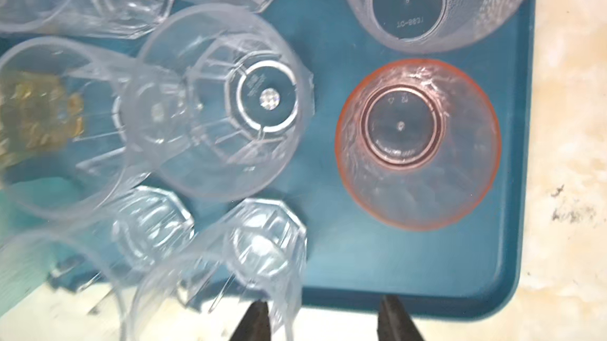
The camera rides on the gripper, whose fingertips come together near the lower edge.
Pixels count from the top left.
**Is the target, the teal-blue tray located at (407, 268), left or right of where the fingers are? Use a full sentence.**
With respect to the fingers, the teal-blue tray located at (407, 268) is located on the right.

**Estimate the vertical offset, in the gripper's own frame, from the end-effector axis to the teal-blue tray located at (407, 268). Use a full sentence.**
In the gripper's frame, the vertical correction needed to align with the teal-blue tray located at (407, 268) is 4.4 in down.

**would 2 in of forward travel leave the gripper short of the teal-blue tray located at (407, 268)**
yes

